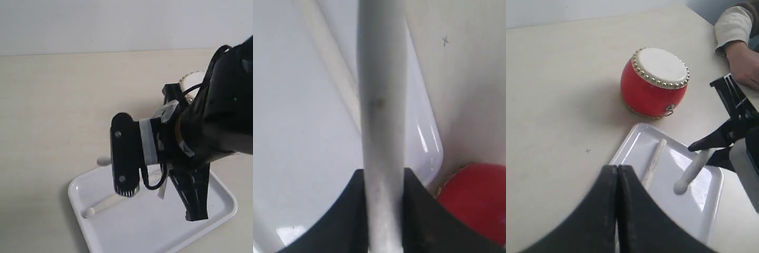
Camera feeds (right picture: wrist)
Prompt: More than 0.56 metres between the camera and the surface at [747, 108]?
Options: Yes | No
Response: No

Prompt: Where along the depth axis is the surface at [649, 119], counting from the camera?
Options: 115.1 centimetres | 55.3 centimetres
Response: 55.3 centimetres

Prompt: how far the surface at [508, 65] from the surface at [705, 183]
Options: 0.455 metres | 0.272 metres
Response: 0.455 metres

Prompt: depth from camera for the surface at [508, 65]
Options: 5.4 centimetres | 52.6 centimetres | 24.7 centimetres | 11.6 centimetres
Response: 52.6 centimetres

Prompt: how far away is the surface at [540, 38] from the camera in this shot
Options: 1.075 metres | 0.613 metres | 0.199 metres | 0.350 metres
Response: 0.613 metres

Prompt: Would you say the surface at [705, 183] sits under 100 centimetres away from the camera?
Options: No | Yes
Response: Yes

